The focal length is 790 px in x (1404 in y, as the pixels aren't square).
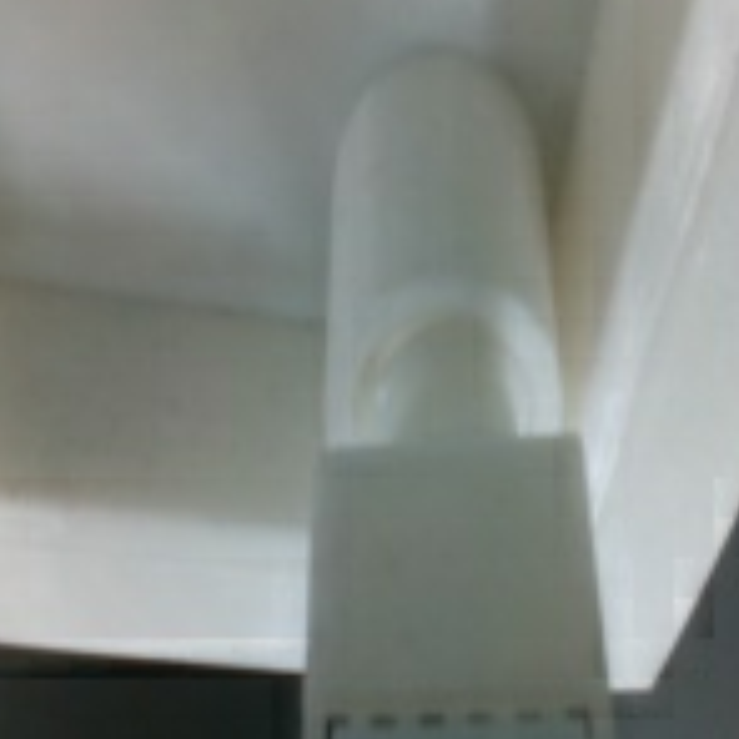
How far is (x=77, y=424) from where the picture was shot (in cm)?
12.9

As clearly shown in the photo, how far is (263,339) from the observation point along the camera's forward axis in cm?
13.7

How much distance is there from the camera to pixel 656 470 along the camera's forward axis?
0.114m

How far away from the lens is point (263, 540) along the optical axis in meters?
0.126

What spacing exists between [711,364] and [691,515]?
2.1 cm

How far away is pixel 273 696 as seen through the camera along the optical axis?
0.213 m

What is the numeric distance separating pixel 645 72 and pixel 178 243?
0.251ft

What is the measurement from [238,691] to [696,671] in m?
0.120

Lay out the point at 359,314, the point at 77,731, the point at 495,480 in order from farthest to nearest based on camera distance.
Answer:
the point at 77,731 → the point at 359,314 → the point at 495,480

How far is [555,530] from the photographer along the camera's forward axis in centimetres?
7.6

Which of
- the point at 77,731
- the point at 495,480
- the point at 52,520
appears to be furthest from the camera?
the point at 77,731

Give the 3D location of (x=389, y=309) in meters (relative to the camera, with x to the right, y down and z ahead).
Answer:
(0.003, -0.004, 0.098)

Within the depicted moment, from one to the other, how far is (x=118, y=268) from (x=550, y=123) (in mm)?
72

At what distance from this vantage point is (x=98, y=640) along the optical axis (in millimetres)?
141

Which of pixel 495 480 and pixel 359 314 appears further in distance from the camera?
pixel 359 314

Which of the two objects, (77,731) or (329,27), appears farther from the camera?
(77,731)

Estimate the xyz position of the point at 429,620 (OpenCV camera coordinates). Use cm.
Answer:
(0.6, 1.3, 7.4)

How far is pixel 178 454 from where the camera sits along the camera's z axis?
128 millimetres

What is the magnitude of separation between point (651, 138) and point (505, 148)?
0.084 ft

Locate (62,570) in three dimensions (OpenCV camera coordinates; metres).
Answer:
(-0.050, 0.019, 0.132)

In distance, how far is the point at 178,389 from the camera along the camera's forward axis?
0.133 meters

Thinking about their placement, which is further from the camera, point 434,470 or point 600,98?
point 600,98

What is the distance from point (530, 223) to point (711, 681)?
0.129 meters
